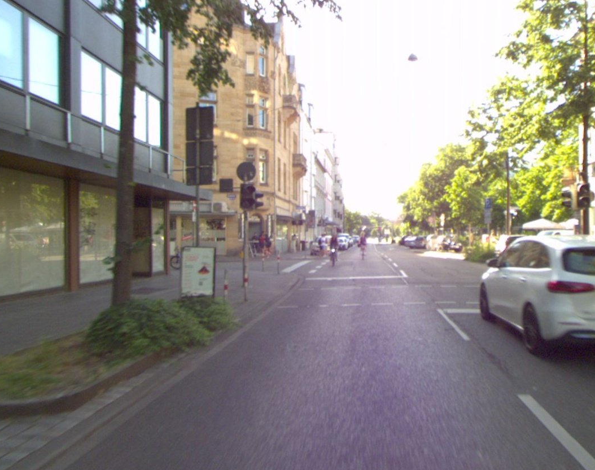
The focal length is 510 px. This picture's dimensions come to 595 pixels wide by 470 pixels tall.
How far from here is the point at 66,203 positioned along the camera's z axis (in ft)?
44.0

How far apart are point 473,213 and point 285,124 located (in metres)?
18.3

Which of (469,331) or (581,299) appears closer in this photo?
(581,299)

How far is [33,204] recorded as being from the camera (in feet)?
40.0

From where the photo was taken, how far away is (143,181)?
14.2 meters

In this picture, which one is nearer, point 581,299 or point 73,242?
point 581,299

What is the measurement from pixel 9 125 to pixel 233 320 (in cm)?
615

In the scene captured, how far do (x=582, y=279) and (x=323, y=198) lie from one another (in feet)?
239

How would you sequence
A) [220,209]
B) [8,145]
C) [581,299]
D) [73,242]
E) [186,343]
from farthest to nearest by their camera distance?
[220,209]
[73,242]
[8,145]
[186,343]
[581,299]

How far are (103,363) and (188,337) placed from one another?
3.94 feet

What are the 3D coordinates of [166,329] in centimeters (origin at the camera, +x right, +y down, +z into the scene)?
(-162, 124, 698)

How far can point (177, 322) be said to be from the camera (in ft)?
24.3

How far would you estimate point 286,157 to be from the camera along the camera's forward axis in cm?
4421

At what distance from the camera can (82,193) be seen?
14015 mm

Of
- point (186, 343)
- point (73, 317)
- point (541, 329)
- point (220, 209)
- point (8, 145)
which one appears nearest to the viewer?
point (541, 329)

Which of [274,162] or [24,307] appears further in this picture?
[274,162]

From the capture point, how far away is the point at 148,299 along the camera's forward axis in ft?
43.1

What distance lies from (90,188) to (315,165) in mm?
49809

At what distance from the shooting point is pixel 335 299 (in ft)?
44.1

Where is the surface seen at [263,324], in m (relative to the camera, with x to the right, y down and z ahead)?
(-0.58, 1.77, 10.32)

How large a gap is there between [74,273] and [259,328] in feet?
20.0

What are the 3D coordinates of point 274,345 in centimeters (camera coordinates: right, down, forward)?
(-29, 174, 817)

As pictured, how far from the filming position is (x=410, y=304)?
1156 cm
